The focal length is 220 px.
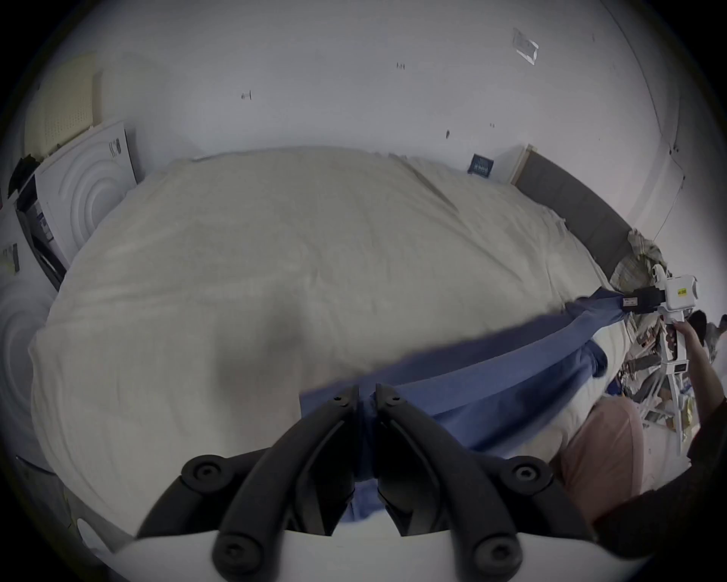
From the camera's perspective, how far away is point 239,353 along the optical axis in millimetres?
215

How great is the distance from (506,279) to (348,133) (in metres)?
0.905

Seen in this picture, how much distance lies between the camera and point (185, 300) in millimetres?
237

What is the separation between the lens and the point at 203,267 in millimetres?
278

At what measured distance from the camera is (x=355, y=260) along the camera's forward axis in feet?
1.125

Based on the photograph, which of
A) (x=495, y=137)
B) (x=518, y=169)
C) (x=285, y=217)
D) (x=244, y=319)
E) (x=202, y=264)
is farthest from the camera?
(x=518, y=169)

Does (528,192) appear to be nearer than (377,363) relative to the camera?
No

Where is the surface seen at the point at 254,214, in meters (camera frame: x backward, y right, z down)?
(-0.381, -0.219, -0.155)

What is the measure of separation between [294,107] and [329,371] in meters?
1.023

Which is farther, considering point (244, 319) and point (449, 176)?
point (449, 176)

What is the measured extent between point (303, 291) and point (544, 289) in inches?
21.51

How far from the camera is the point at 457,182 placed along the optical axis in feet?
2.512

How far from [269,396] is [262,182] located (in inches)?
20.58

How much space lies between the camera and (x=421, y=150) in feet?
3.107

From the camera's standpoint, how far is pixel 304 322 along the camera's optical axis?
258mm

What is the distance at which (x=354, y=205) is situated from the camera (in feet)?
1.506

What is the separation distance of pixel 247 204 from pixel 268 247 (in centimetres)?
17.1

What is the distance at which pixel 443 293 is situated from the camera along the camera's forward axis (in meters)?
0.335

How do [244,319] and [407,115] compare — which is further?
[407,115]

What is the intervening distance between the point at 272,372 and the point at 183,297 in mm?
178

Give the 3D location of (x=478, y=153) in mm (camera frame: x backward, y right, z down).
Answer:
(-984, 677, -815)

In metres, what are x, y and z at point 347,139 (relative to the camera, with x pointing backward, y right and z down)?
(-0.846, -0.075, -0.710)

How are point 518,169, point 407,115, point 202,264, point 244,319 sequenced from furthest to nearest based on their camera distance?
point 518,169
point 407,115
point 202,264
point 244,319
